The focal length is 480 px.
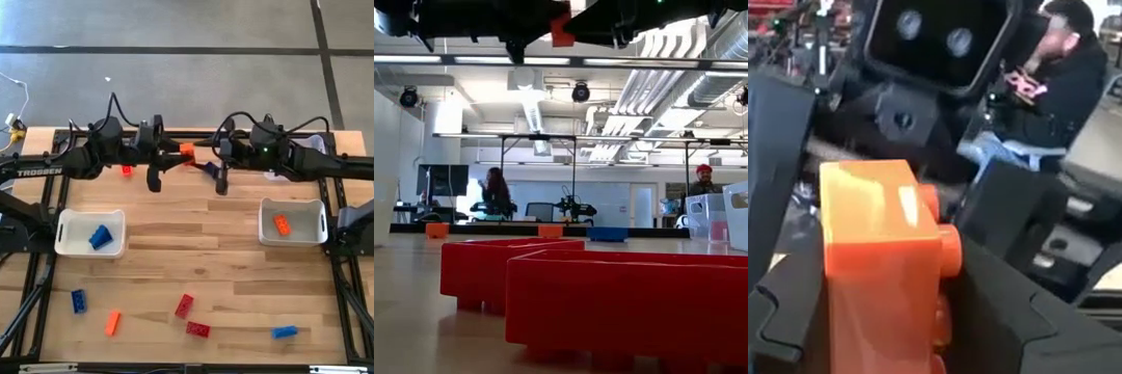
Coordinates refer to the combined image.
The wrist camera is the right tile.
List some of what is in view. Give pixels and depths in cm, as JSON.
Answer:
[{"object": "orange brick", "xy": [881, 286], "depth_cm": 9.1}]

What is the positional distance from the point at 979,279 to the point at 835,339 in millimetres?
31

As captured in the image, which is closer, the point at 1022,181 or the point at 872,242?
the point at 872,242

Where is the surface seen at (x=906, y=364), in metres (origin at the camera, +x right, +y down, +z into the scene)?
(-0.006, 0.035, 0.098)

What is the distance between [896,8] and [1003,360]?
13.7 centimetres

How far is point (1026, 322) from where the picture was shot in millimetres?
72

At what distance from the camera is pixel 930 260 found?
9.2 cm

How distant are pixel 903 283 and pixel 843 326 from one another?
0.014 meters

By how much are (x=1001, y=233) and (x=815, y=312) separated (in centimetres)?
12.0

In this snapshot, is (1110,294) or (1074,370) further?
(1110,294)

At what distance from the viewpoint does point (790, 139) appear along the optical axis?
164mm

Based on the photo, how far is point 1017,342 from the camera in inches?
2.81

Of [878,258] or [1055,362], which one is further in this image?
[878,258]

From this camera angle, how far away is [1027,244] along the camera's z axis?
0.191 metres

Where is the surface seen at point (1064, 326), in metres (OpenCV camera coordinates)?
(0.017, 0.019, 0.069)

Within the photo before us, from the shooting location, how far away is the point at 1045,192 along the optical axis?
0.190 meters

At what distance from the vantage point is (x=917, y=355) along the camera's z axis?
0.321 ft

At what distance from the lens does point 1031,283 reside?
8.1cm
